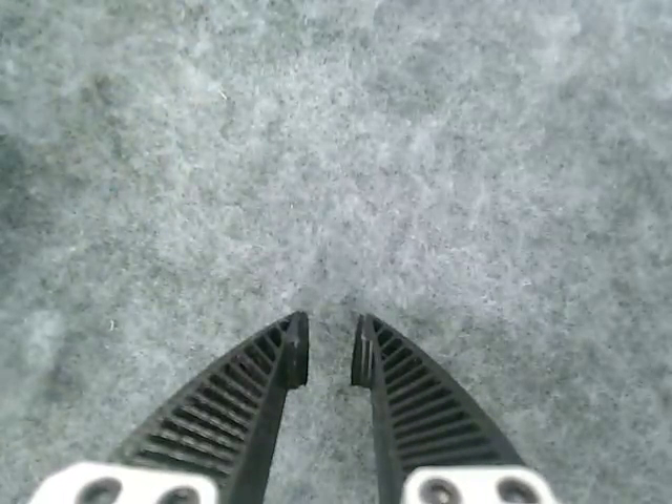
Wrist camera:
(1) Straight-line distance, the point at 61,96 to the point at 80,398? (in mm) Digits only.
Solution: 94
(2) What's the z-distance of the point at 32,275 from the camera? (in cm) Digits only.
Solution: 14.3
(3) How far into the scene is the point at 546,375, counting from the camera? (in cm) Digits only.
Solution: 13.9
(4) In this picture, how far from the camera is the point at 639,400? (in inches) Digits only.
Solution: 5.4
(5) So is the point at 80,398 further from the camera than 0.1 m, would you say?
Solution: Yes
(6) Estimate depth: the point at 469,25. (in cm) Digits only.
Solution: 15.5
